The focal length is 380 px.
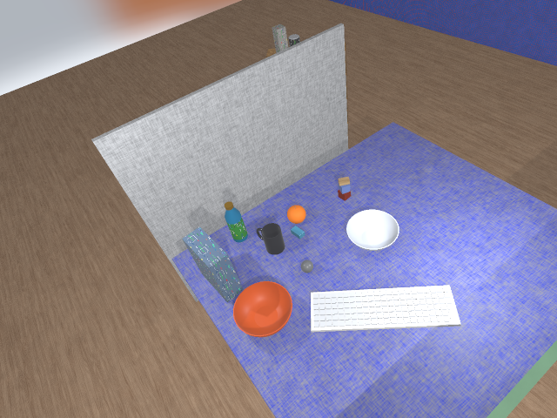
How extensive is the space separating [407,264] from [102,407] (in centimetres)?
163.7

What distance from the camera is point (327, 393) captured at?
1.024 meters

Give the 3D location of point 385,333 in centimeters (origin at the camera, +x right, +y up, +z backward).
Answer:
(31.7, -36.4, -110.7)

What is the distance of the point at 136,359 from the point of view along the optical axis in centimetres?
203.5

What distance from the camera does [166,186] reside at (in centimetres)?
166.2

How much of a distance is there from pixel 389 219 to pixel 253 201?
0.869m

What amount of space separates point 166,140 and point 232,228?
0.474 metres

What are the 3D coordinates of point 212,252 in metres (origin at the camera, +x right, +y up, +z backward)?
(-0.196, -0.129, -1.154)

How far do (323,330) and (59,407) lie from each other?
157.5cm

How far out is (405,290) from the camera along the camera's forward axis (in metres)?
1.169

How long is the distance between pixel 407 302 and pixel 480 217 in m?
0.456

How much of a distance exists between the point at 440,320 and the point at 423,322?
50 millimetres

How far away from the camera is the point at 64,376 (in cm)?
203.7

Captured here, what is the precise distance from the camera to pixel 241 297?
121.2cm

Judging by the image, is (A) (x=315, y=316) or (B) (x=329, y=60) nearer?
(A) (x=315, y=316)

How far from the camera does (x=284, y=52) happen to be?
64.19 inches

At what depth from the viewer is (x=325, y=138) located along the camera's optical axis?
2079 millimetres

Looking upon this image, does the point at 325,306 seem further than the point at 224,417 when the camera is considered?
No

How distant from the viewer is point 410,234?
1328 millimetres

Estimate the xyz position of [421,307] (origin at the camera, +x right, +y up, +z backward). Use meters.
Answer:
(0.429, -0.296, -1.122)
